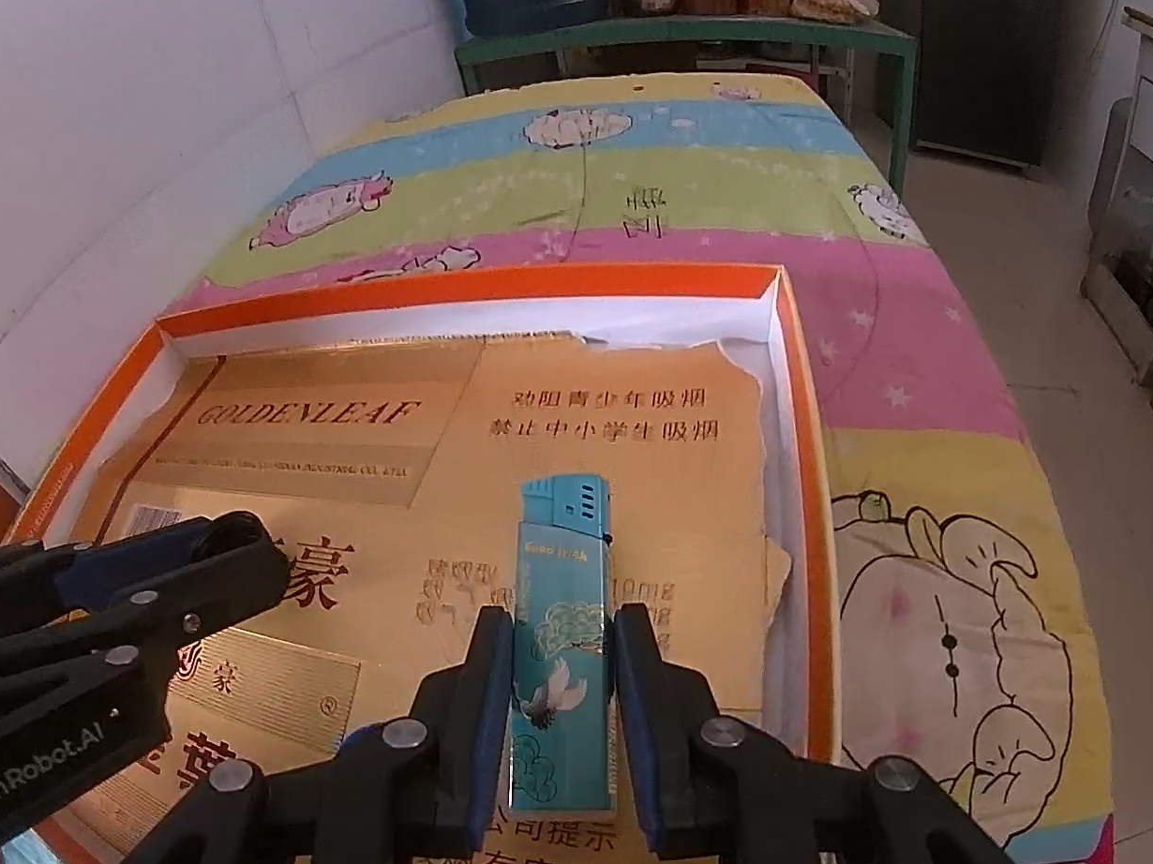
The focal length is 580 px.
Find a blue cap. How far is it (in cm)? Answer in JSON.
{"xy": [574, 501], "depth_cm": 13.8}
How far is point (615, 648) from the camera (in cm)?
10.8
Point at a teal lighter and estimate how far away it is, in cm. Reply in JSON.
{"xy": [559, 705], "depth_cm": 11.1}
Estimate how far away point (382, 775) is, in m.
0.07
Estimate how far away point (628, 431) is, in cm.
17.9
